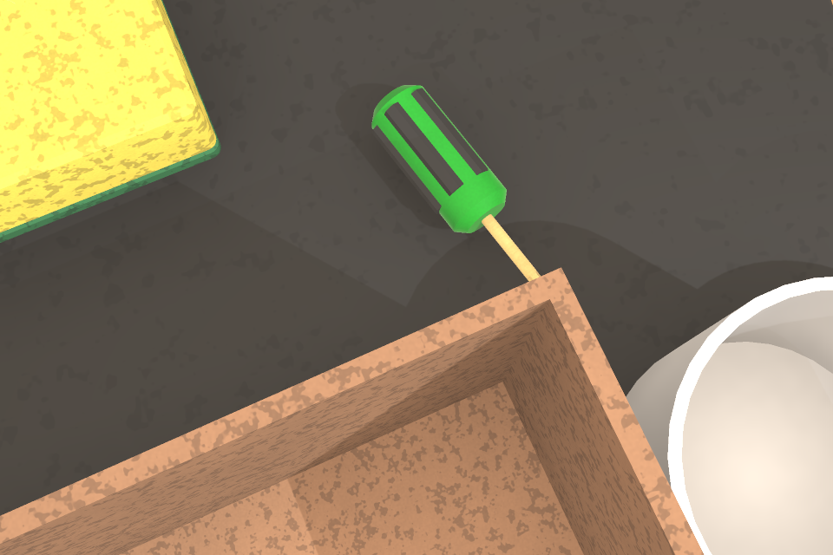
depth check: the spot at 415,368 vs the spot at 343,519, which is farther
The spot at 343,519
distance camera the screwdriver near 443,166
28.2 cm
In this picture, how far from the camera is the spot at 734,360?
28.5 cm
